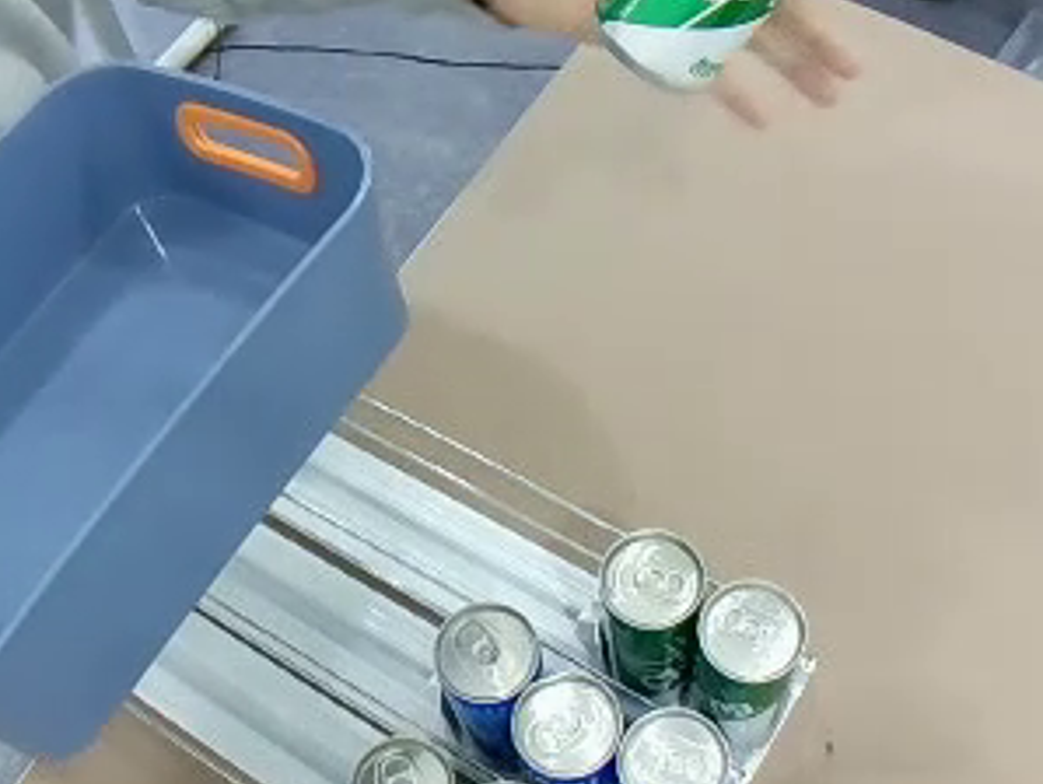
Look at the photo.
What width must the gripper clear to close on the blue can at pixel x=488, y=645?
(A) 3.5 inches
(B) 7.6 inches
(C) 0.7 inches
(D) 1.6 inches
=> D
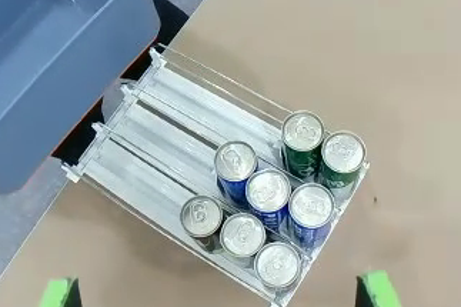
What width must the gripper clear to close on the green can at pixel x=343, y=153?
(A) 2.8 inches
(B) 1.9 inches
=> B
